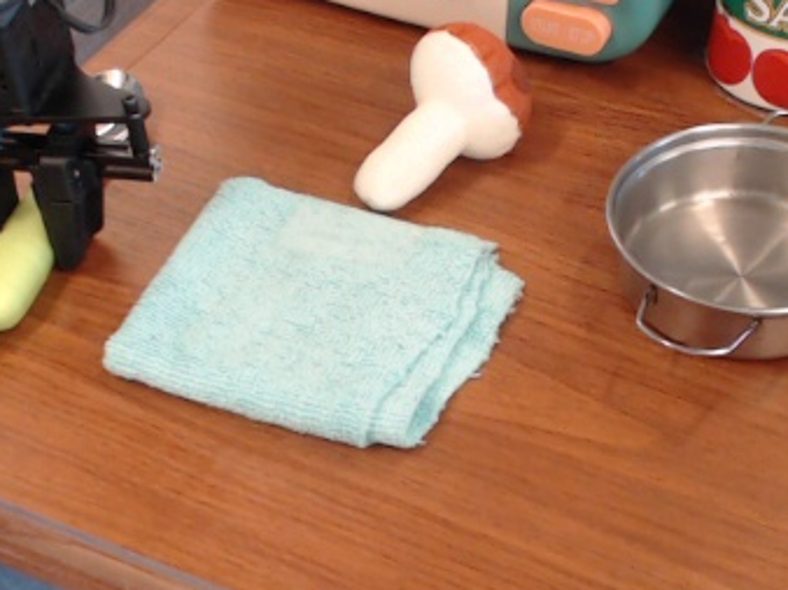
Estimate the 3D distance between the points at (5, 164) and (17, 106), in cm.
3.3
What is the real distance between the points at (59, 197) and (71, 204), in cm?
0.5
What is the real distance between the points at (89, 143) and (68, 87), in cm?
2.0
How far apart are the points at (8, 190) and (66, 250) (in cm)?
3.9
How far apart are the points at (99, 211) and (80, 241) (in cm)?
2.3
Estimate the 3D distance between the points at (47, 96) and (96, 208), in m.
0.054
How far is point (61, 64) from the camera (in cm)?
49.7
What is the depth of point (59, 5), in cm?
49.1
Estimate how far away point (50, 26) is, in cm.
48.4
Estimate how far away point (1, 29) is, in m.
0.451
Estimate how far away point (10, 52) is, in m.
0.457
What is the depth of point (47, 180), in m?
0.489
